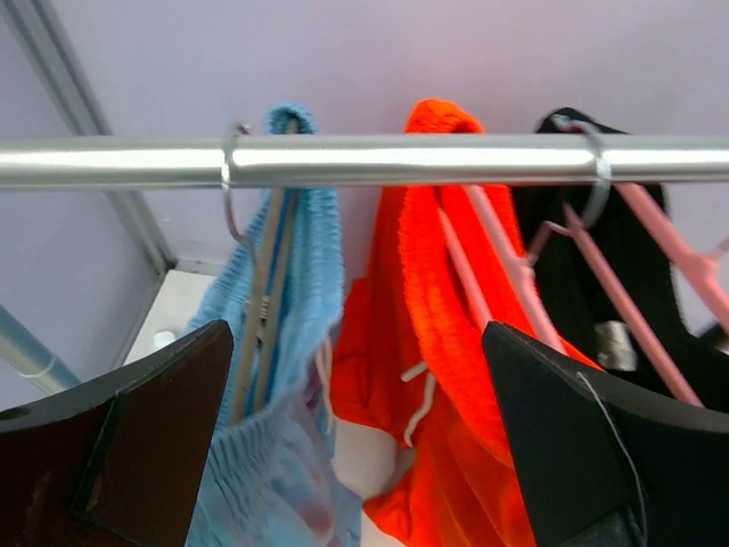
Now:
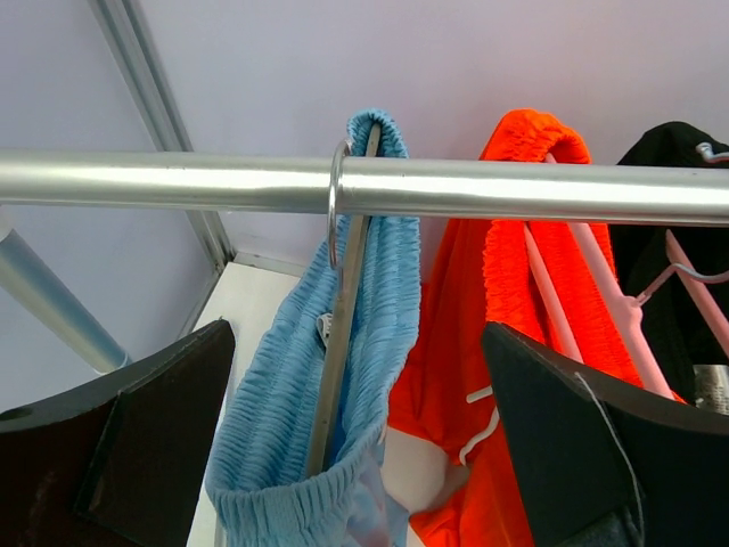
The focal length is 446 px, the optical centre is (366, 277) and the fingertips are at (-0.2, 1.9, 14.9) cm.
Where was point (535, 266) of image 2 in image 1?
[450, 244]
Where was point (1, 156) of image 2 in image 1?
out of view
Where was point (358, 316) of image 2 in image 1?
[287, 301]
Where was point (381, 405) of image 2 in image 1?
[302, 369]
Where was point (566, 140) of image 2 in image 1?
[464, 124]
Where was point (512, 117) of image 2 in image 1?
[418, 108]
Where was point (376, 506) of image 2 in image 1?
[312, 477]
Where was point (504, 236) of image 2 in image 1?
[417, 217]
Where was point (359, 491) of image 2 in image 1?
[285, 456]
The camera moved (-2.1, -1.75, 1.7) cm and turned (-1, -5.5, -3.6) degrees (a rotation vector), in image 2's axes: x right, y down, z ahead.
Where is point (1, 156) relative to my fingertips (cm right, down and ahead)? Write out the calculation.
In image 1: out of view, so can't triangulate
Depth by eye ≈ 15.1 cm
Right of the camera ≈ -12.5 cm
Down from the camera ≈ -4.2 cm
Offset = (right, down, depth) - fingertips = (-12.5, -4.2, 15.1) - (-0.2, 1.9, 14.9) = (-12.3, -6.1, 0.2) cm
Would closing now pinch that exact spot? no
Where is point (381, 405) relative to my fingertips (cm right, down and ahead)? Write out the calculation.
In image 1: (302, 369)
Lens distortion: small
Corrected for the turn = (302, 369) rotated by (1, 5.5, 3.6) degrees = (340, 357)
Shift in y = 357 - 405 = -48 px
Pixels from centre = 357 - 277 = 80 px
Depth = (focal length × move down - pixels from centre × move ahead) / shift = (446 × (-1.75) - 80 × 1.7) / (-48) = (-780.5 - 136) / (-48) = -916.5 / (-48) = 19.1 cm
Right of the camera = (x - centre x) × depth / focal length = (381 - 366) × 19.1 / 446 = 0.6 cm
Down from the camera = (y - centre y) × depth / focal length = (405 - 277) × 19.1 / 446 = 5.5 cm
Offset = (right, down, depth) - fingertips = (0.6, 5.5, 19.1) - (-0.2, 1.9, 14.9) = (0.8, 3.6, 4.2) cm
Would closing now pinch that exact spot? no
